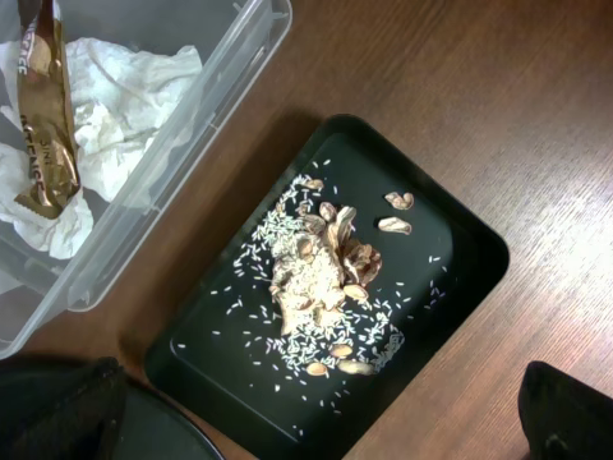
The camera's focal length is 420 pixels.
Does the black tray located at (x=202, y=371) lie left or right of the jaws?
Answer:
Left
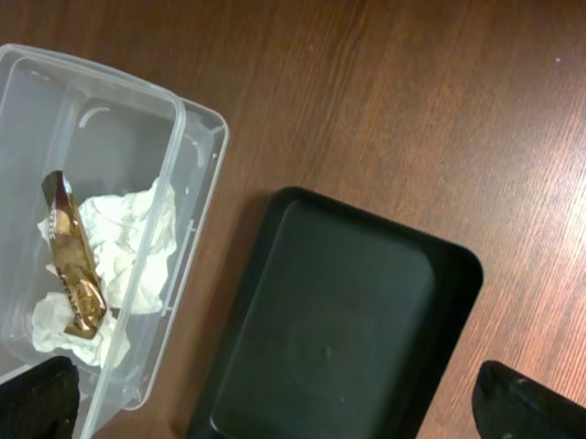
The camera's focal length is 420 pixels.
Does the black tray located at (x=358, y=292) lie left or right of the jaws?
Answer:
Right
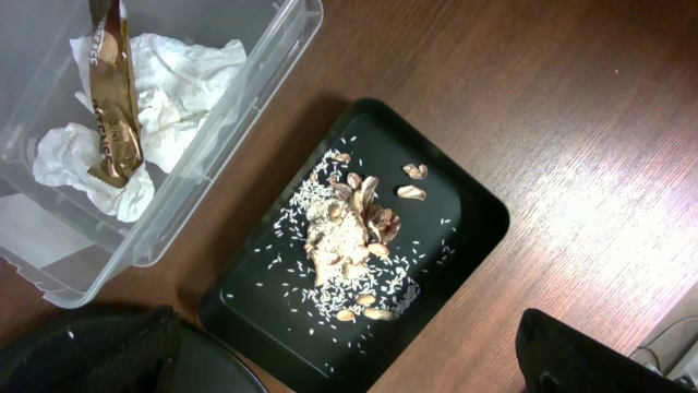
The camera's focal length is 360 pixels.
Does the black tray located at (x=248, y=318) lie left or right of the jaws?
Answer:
Left
